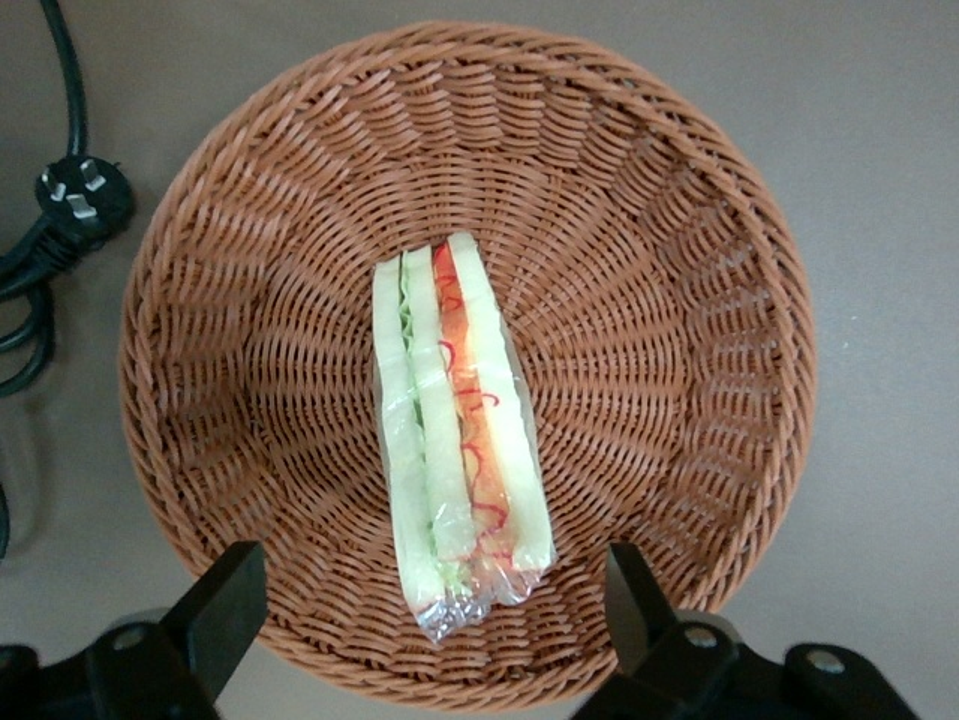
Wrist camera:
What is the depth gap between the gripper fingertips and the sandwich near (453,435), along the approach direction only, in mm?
41
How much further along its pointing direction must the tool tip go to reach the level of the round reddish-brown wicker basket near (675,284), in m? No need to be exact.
0.13
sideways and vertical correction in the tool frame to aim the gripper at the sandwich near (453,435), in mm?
2 right, 23 up
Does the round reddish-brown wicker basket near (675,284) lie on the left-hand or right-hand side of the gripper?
right
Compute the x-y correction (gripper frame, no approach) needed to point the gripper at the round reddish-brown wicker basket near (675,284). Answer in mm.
104 right, 72 up
